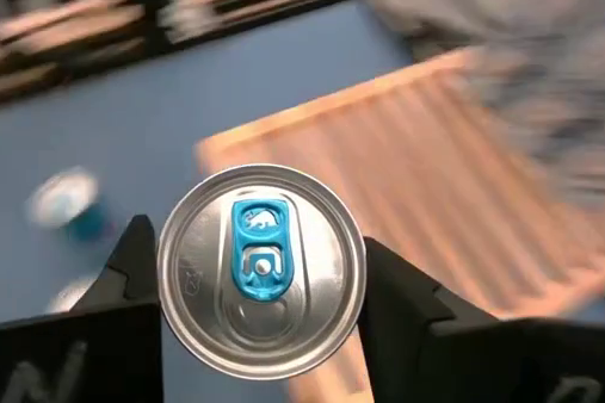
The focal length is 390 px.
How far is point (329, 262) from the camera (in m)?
0.094
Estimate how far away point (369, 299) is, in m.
0.091
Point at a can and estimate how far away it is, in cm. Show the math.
Location: (260, 260)
Opposite edges: (261, 165), (261, 379)
Size in the image = 379 - 165 = 214 px
True size ≈ 5.1 cm
Distance = focal length · true size / size in the image = 390 · 5.1 / 214 = 9.3 cm
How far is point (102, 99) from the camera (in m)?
0.566
